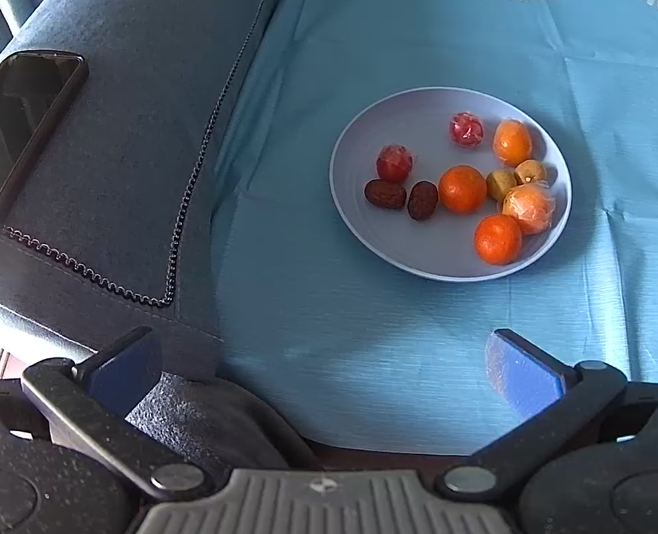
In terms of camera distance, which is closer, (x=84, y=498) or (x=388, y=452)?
(x=84, y=498)

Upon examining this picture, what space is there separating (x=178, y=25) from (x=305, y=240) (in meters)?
0.207

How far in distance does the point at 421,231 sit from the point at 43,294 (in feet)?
0.873

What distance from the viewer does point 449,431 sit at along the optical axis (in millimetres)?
312

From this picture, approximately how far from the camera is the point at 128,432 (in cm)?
7.5

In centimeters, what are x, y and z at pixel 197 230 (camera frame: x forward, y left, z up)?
(36.8, 10.0, 2.7)

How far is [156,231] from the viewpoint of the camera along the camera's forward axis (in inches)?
12.59

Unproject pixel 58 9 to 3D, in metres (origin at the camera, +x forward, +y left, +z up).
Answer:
(0.323, 0.224, 0.205)

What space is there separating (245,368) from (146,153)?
162 mm

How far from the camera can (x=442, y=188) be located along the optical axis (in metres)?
0.370

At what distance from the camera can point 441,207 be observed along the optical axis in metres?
0.383

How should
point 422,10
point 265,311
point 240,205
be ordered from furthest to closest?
point 422,10, point 240,205, point 265,311

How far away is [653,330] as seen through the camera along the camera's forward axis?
31.6 cm

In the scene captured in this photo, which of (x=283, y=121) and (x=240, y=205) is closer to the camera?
(x=240, y=205)

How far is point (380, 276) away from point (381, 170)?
0.289 feet

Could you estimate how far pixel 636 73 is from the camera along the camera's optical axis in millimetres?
440

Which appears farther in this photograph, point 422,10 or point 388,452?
point 422,10

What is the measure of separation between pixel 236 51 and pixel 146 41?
0.436ft

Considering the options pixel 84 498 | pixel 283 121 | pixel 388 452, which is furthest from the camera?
pixel 283 121

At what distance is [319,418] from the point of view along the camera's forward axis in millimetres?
325

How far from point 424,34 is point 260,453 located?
44.8 cm

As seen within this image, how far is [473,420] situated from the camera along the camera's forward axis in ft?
1.025

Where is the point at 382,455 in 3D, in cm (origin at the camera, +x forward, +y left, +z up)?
(31.4, -3.5, -12.6)
